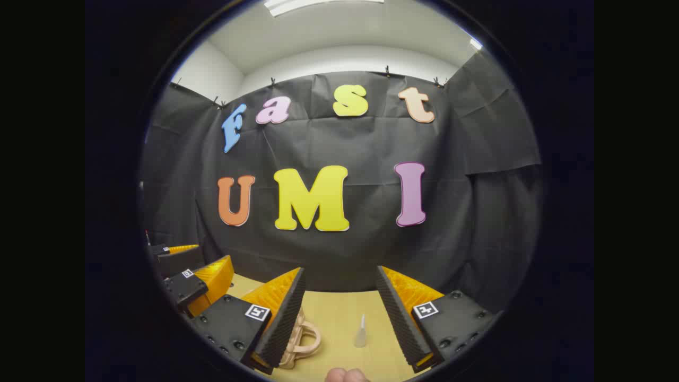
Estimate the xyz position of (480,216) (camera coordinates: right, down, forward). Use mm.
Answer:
(816, 150, 719)

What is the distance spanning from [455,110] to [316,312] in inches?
61.12

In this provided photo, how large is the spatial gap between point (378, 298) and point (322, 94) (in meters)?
1.264

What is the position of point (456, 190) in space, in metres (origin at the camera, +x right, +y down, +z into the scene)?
(0.639, -0.022, 0.765)

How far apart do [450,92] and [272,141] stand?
1.315 m

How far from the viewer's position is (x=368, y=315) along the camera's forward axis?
50.1cm

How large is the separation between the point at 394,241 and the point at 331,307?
0.453 meters

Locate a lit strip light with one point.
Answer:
[297,5]

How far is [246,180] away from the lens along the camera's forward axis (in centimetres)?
84.2

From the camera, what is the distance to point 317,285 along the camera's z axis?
73.3cm

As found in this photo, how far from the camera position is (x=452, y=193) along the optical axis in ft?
2.490

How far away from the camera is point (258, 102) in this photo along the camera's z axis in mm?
911

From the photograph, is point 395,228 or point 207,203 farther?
point 207,203

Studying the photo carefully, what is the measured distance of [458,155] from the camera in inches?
31.08

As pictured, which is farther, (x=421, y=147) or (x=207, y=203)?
(x=207, y=203)

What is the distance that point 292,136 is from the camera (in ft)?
2.671

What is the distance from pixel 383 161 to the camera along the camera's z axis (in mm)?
742
